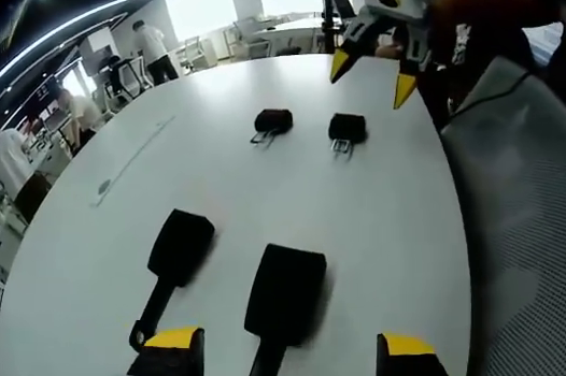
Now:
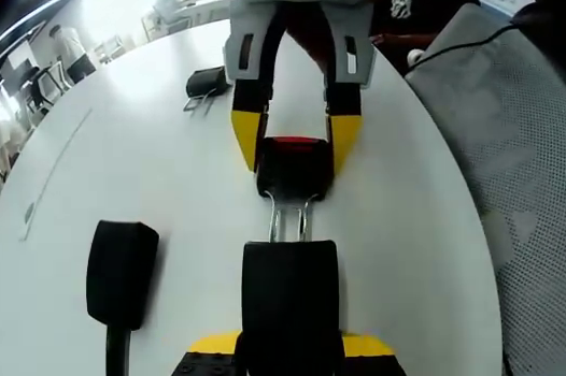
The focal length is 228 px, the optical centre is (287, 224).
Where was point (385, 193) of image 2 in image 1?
[388, 233]
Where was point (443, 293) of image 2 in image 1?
[415, 321]
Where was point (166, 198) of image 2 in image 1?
[226, 205]
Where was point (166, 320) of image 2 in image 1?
[203, 287]
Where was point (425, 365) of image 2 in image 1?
hidden
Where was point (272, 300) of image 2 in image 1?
[276, 282]
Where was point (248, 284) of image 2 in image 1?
[264, 269]
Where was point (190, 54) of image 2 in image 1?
[264, 86]
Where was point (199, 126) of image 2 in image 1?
[262, 155]
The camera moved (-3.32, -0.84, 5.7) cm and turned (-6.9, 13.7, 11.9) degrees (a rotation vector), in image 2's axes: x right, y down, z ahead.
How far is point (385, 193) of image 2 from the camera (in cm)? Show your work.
Same point in image 1: (388, 233)
Lens distortion: too large to triangulate
Estimated depth ~ 16.6 cm
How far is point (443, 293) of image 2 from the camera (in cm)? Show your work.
Same point in image 1: (415, 321)
Lens distortion: too large to triangulate
Estimated depth ~ 13.0 cm
